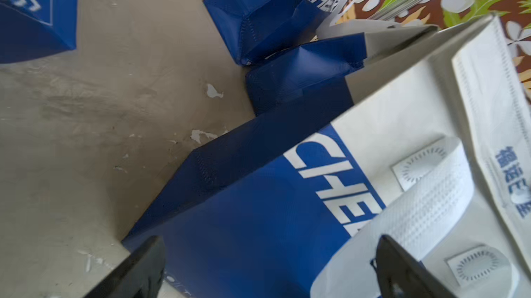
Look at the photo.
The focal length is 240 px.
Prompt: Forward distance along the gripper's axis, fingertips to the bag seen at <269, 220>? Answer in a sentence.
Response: It's 0.032 m.

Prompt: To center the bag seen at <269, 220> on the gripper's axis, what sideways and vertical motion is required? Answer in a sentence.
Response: To center the bag seen at <269, 220> on the tool axis, the gripper moves 0.002 m to the left and 0.021 m down.

